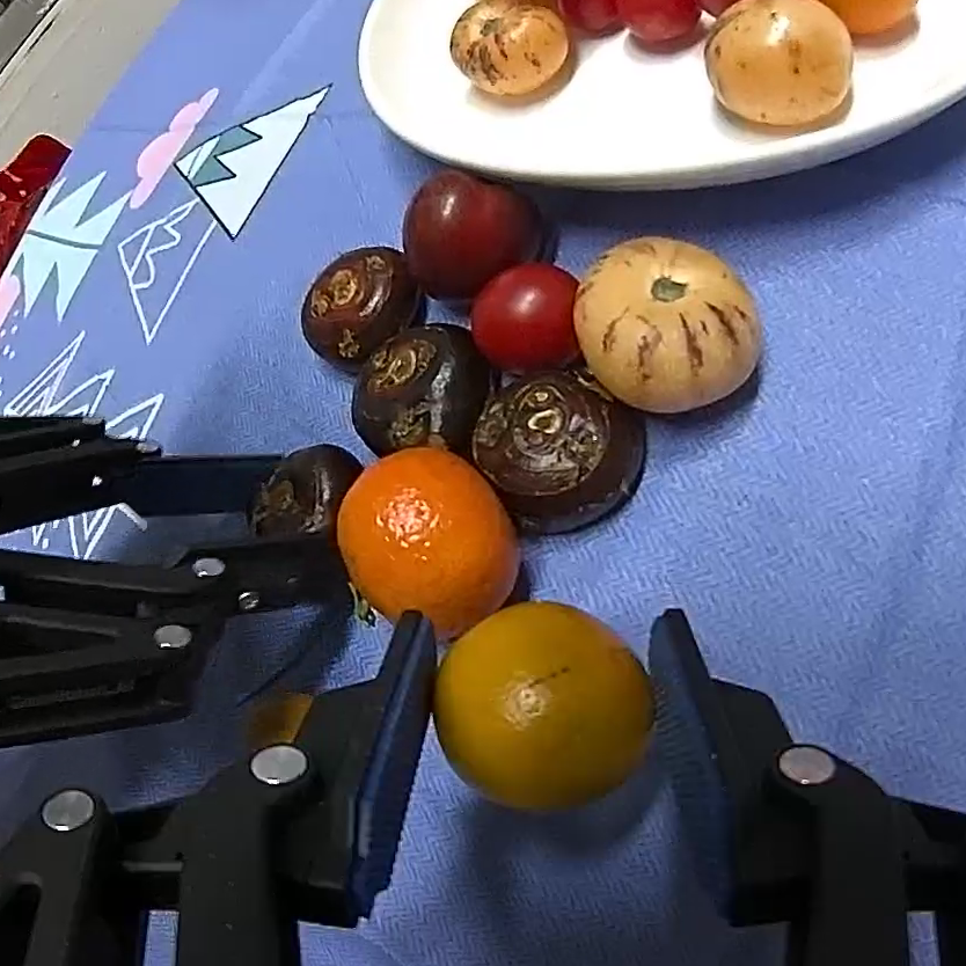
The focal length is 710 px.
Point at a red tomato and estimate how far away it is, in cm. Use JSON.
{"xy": [527, 307], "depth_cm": 18.0}
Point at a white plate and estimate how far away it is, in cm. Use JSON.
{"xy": [637, 118], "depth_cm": 20.9}
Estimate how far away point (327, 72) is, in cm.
30.8
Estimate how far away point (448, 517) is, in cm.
15.4
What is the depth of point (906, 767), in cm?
13.1
